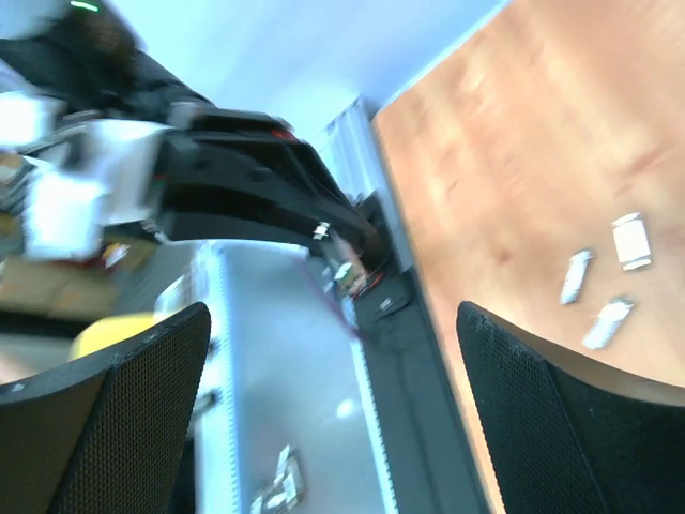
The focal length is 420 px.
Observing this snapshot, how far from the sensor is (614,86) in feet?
1.506

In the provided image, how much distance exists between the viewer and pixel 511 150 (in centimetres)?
53.1

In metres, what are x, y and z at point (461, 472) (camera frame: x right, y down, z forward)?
(0.143, 0.250, 0.473)

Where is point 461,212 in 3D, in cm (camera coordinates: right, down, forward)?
(16.8, -5.8, 56.1)

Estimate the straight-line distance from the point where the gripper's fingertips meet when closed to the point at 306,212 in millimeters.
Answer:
107

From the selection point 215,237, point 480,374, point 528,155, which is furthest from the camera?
point 528,155

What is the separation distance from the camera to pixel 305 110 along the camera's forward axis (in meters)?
0.764

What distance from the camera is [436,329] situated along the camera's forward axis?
21.46 inches

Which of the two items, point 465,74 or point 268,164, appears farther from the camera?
point 465,74

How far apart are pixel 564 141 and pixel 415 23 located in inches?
12.59

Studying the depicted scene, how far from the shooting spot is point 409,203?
0.629 m

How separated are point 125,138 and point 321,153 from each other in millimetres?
627

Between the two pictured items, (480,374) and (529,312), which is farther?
(529,312)

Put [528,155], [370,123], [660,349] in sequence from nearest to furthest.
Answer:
[660,349] < [528,155] < [370,123]

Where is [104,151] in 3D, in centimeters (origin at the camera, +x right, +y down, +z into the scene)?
(-10.6, -4.7, 18.7)

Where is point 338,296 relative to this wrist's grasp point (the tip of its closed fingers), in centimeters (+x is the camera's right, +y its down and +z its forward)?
(0.3, 4.6, 53.0)

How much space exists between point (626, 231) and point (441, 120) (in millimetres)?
308

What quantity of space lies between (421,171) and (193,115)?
46.5cm

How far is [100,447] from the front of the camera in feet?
0.263

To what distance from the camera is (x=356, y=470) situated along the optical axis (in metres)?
0.573

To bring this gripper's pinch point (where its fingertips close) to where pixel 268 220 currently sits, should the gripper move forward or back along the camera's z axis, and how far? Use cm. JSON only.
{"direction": "forward", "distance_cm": 10.2}

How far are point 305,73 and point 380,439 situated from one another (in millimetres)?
582

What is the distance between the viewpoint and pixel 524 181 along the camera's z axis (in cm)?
50.8

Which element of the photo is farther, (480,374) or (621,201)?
(621,201)

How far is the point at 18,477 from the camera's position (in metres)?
0.062

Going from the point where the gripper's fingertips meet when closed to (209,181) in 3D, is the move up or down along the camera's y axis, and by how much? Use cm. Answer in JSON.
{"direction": "up", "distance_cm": 5.9}

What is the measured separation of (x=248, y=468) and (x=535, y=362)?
0.764m
